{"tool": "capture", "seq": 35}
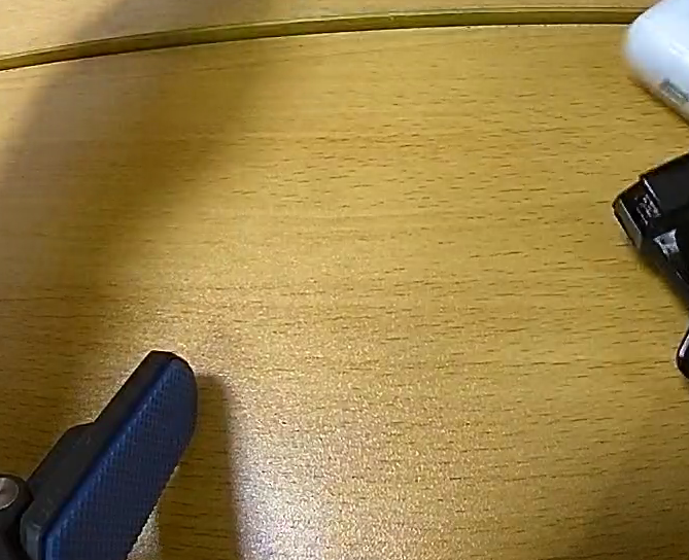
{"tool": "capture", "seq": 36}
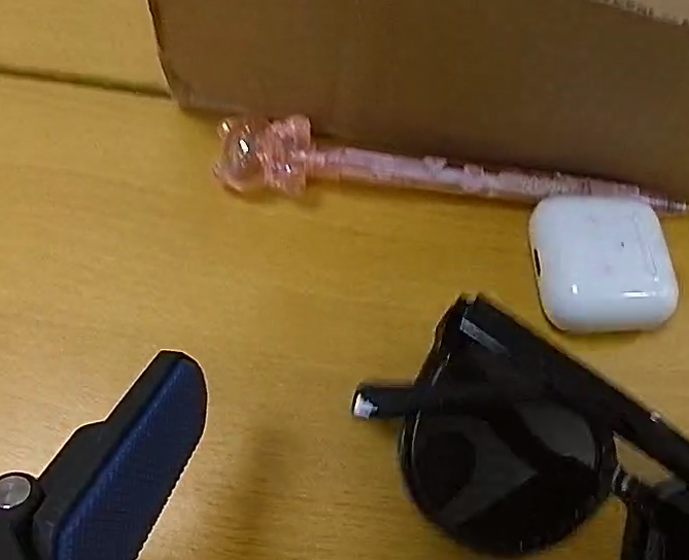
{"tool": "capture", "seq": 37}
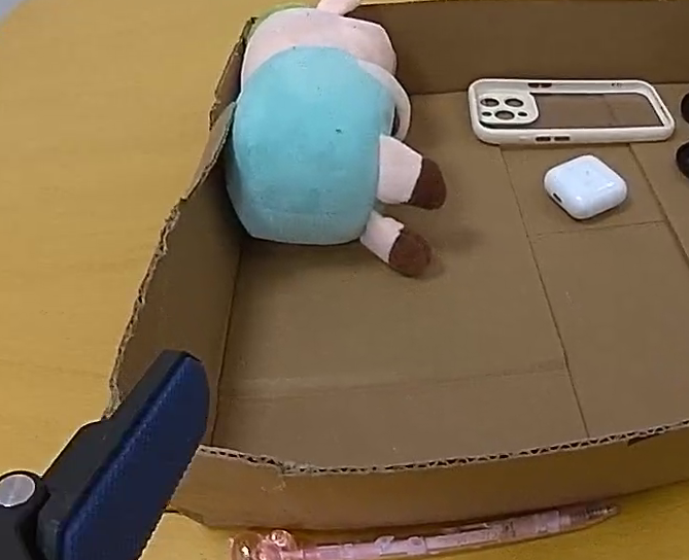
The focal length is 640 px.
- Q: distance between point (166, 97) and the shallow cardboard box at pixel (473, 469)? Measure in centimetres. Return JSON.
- {"estimate_cm": 46.4}
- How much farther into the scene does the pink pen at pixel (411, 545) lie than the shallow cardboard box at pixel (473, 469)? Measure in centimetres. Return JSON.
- {"estimate_cm": 5.2}
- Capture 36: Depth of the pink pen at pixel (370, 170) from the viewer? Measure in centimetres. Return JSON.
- {"estimate_cm": 18.2}
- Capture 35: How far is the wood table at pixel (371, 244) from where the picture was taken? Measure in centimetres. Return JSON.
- {"estimate_cm": 13.3}
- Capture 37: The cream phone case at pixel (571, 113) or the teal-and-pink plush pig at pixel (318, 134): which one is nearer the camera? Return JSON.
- {"estimate": "teal-and-pink plush pig"}
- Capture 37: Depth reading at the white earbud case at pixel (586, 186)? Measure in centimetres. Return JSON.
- {"estimate_cm": 35.5}
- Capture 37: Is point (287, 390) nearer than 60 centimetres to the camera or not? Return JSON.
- {"estimate": true}
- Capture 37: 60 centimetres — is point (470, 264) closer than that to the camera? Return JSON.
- {"estimate": true}
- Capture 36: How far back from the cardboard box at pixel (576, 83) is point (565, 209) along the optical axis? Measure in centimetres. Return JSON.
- {"estimate_cm": 2.8}
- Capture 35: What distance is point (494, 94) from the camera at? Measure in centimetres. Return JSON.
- {"estimate_cm": 14.7}
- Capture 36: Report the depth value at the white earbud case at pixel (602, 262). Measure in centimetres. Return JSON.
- {"estimate_cm": 16.7}
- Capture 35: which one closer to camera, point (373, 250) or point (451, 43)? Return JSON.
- {"estimate": "point (373, 250)"}
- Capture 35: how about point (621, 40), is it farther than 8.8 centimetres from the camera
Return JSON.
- {"estimate": true}
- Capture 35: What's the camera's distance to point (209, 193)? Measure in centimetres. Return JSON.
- {"estimate_cm": 14.6}
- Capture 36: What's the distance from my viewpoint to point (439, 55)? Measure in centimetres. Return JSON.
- {"estimate_cm": 14.5}
